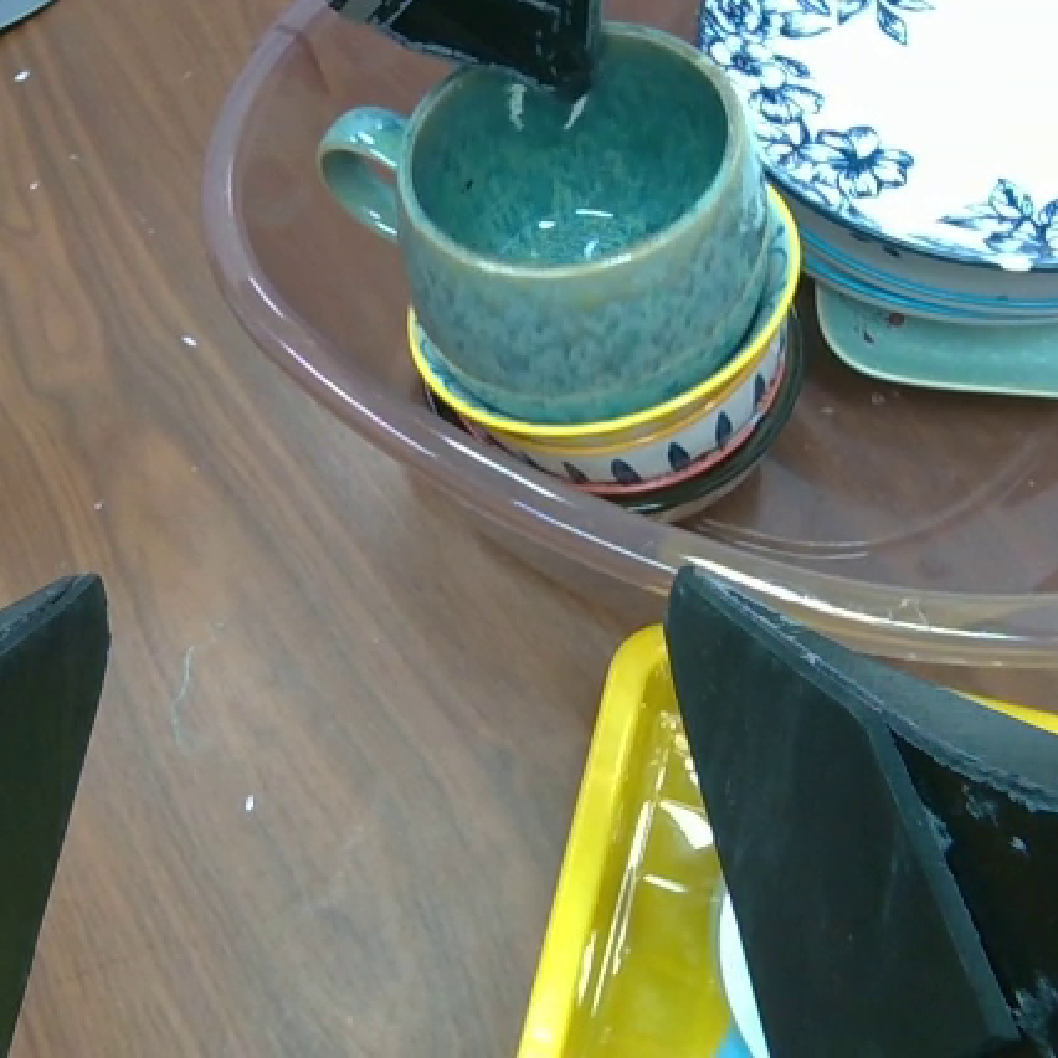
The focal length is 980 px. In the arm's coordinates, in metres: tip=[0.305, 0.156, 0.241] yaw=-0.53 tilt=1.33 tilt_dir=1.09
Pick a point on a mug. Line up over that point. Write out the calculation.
Mug: at (485, 202)
Spot straight below the gripper: (520, 794)
Offset right in the image ~ 0.011 m (measured in the arm's xy plane; from this camera angle, the point appears left of the landing spot)
Offset up in the image ~ 0.149 m
Image right, in the arm's axes = (cos(yaw), sin(yaw)) = (cos(-0.53), sin(-0.53)) = (0.863, -0.506)
Image up, in the arm's axes = (-sin(yaw), cos(yaw)) = (0.506, 0.863)
Move = offset right * image right + offset up * image up = 0.011 * (0.863, -0.506) + 0.149 * (0.506, 0.863) = (0.085, 0.123) m
New position = tip + move = (0.305, 0.156) + (0.085, 0.123) = (0.390, 0.279) m
Distance to move = sqrt(0.085**2 + 0.123**2) = 0.150 m
Lined up before the move (within 0.02 m)? 0.150 >= 0.02, so no
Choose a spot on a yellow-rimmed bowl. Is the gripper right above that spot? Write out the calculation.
Yellow-rimmed bowl: at (783, 249)
Spot straight below the gripper: (520, 794)
Offset right in the image ~ 0.095 m
Offset up in the image ~ 0.135 m
Image right, in the arm's axes = (cos(yaw), sin(yaw)) = (cos(-0.53), sin(-0.53)) = (0.863, -0.506)
Image up, in the arm's axes = (-sin(yaw), cos(yaw)) = (0.506, 0.863)
Move = offset right * image right + offset up * image up = 0.095 * (0.863, -0.506) + 0.135 * (0.506, 0.863) = (0.150, 0.068) m
New position = tip + move = (0.305, 0.156) + (0.150, 0.068) = (0.455, 0.224) m
Distance to move = sqrt(0.150**2 + 0.068**2) = 0.165 m
Lined up (within 0.02 m)? 0.165 >= 0.02, so no
